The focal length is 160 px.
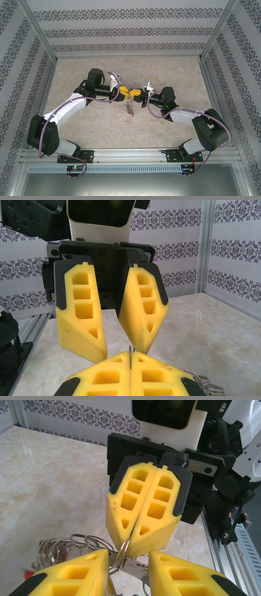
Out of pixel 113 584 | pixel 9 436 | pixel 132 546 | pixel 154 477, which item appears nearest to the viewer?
pixel 132 546

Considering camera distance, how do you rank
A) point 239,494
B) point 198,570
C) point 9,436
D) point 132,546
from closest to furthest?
1. point 198,570
2. point 132,546
3. point 239,494
4. point 9,436

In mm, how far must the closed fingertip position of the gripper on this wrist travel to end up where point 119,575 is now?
242

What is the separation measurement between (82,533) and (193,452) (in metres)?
0.294

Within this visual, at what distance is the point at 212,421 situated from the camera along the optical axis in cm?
18.9

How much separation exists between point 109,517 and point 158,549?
0.132 ft

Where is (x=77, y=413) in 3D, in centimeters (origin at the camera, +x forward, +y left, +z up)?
(63.9, 20.1, 34.5)

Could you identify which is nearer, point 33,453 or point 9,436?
point 33,453

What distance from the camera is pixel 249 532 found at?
17.63 inches

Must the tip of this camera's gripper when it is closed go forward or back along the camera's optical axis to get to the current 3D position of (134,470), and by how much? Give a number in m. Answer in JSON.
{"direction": "forward", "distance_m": 0.023}

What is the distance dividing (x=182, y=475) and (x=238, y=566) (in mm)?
374

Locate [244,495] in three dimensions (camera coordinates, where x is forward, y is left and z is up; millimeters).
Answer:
(363, -267, 10)

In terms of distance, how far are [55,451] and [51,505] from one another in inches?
9.91

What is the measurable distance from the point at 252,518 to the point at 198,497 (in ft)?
1.575

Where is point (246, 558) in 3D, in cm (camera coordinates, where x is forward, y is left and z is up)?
(38.5, -28.7, -14.3)

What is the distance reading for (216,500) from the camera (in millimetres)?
435

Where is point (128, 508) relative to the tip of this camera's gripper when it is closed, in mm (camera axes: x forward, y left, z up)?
(17, 0, 28)

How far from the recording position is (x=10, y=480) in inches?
16.76

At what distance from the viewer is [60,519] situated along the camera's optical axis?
37.0cm

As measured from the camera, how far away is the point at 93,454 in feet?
1.919

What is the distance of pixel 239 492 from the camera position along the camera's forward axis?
366 mm

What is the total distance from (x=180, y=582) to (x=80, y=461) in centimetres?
53.7

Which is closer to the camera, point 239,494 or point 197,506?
point 197,506

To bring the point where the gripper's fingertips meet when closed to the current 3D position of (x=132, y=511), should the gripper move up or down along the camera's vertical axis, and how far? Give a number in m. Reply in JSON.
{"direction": "up", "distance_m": 0.027}

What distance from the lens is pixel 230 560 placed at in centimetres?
37.3

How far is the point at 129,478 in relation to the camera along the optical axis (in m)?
0.113

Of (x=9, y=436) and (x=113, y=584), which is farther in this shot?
(x=9, y=436)
